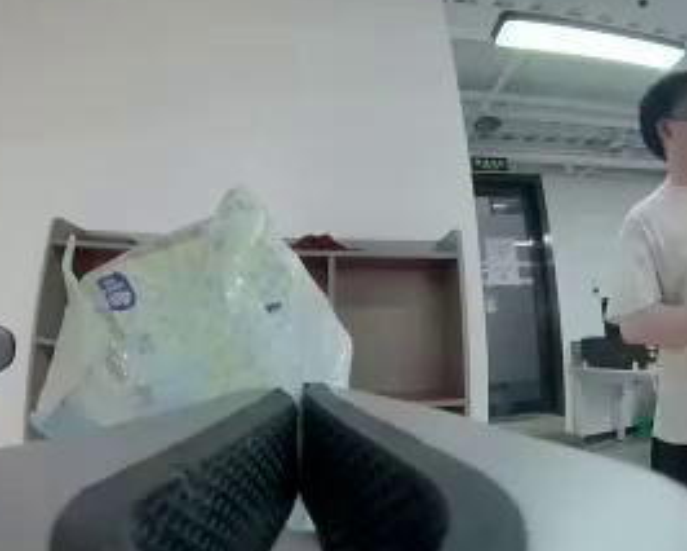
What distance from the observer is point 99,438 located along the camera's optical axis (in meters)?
0.07

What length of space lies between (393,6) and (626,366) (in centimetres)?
283.1

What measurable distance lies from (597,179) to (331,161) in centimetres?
300.7

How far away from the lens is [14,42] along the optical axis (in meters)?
0.65

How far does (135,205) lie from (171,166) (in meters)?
0.10

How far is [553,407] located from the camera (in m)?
2.71

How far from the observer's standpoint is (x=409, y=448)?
84 mm

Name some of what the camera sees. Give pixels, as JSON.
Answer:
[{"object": "pack", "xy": [194, 314]}]

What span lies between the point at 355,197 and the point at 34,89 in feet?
2.49

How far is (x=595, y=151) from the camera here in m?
2.59

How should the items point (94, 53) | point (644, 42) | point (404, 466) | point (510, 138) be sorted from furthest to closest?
point (510, 138), point (644, 42), point (94, 53), point (404, 466)

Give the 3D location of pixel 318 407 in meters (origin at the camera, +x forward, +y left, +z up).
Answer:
(0.108, 0.006, -0.036)

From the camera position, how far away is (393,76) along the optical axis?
0.72m

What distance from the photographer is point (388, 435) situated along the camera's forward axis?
3.54 inches

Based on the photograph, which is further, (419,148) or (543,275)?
(543,275)

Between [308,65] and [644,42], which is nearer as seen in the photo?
[308,65]

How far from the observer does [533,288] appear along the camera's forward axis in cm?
276.6

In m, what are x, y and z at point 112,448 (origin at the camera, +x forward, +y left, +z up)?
(0.071, 0.046, -0.037)
